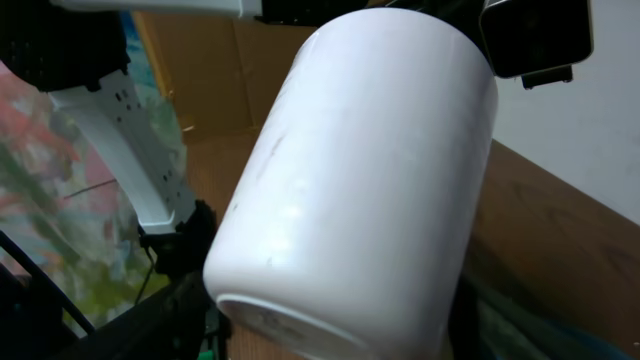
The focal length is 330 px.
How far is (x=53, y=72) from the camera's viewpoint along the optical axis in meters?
0.289

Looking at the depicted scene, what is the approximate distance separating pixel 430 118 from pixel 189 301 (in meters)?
0.076

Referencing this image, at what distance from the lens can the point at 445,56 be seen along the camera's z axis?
3.19 inches

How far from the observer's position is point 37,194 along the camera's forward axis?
3.121 ft

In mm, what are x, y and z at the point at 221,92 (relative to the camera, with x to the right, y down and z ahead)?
(-270, -243, 915)

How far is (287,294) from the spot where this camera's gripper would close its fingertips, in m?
0.035

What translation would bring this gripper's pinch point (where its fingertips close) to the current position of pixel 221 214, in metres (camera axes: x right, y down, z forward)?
(-0.204, 0.042, 0.599)

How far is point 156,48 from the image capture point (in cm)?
81.1

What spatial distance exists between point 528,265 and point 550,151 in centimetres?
31.6

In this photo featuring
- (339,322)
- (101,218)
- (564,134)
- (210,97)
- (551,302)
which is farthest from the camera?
(101,218)

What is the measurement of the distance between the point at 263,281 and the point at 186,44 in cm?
89.9

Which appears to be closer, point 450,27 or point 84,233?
point 450,27

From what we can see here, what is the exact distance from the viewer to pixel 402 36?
0.081 metres

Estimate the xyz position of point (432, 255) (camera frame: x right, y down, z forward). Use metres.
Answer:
(0.025, 0.017, 0.069)

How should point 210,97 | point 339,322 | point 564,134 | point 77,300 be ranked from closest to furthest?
point 339,322 → point 564,134 → point 210,97 → point 77,300

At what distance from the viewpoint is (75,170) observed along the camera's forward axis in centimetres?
94.9

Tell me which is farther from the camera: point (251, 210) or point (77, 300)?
point (77, 300)

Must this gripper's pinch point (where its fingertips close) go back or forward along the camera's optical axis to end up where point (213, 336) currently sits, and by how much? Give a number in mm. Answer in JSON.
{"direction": "forward", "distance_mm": 357}

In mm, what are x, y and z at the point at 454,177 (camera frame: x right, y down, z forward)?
(32, 0, 76)

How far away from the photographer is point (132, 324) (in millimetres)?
63

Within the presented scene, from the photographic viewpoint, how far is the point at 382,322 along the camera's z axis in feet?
0.200

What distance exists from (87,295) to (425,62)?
4.894 ft

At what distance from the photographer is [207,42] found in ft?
2.737

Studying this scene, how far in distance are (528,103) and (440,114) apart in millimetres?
813

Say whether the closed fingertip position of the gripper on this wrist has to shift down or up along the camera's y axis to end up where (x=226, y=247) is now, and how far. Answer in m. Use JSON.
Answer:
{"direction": "up", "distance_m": 0.019}

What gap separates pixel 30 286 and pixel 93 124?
0.218 metres

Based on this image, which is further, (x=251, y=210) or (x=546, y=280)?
(x=546, y=280)
